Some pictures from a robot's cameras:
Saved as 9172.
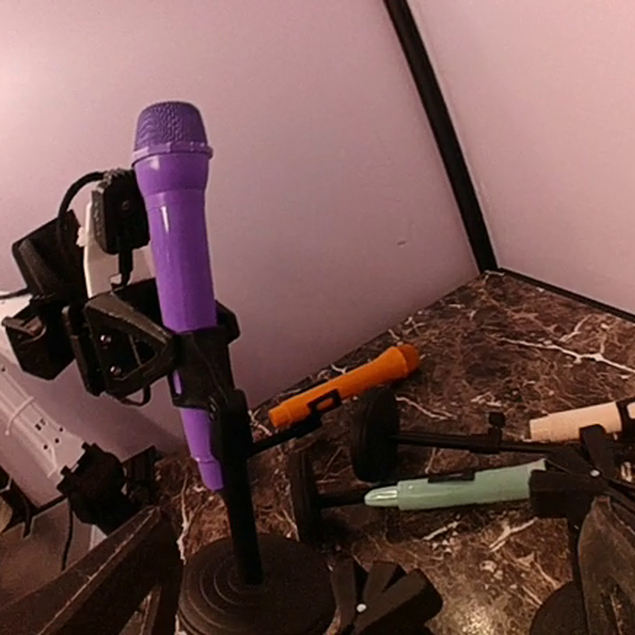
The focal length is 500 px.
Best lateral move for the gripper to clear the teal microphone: left.
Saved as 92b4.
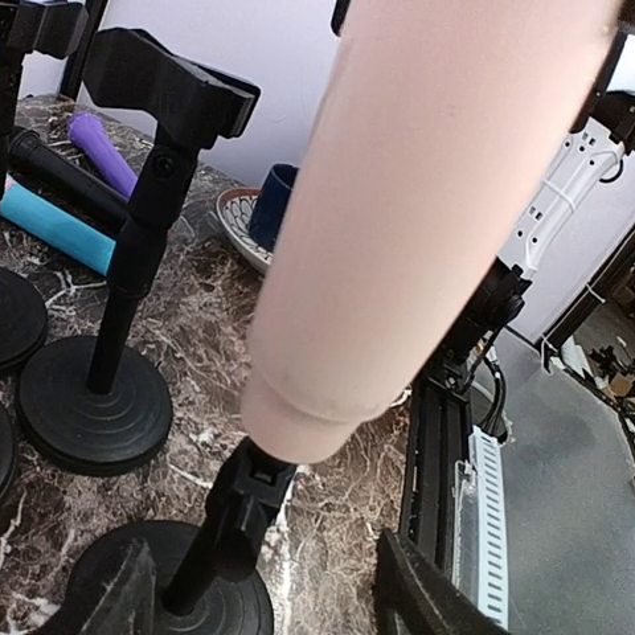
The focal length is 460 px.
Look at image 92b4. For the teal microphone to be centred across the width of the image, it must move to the right.
